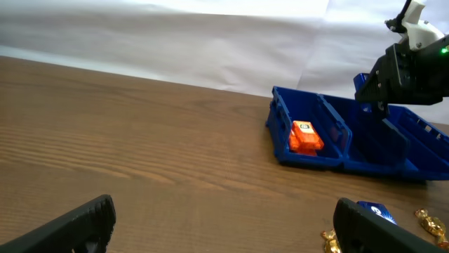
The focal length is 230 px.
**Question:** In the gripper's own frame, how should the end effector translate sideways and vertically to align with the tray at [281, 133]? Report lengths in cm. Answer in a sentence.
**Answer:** It's 8.9 centimeters to the right and 11.3 centimeters down in the gripper's frame.

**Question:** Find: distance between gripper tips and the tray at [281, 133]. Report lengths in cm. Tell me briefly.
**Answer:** Approximately 31.8 centimeters.

